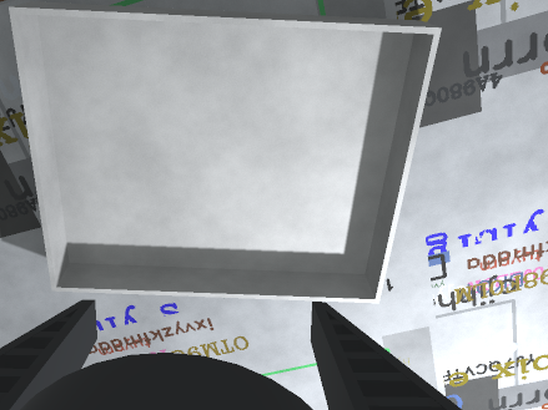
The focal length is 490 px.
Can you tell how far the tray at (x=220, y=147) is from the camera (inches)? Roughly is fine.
Maybe 16in.
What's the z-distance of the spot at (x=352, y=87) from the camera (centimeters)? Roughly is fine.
The spot at (x=352, y=87) sits about 38cm away.
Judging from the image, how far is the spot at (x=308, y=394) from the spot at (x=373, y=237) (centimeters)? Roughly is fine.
Somewhere around 21cm.
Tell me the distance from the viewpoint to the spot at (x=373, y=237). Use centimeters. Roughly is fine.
Depth: 44cm.
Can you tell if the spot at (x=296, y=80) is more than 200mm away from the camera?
Yes
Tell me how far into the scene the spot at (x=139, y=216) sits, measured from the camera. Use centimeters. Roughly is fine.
Roughly 42cm from the viewpoint.
